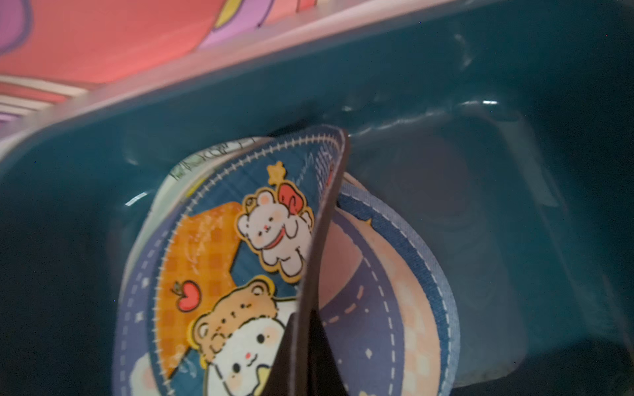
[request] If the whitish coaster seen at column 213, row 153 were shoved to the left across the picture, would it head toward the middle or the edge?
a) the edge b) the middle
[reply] a)
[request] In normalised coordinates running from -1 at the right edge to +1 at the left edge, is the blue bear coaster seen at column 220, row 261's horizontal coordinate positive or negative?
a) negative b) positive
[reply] b)
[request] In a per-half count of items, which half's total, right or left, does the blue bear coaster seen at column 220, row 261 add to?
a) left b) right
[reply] a)
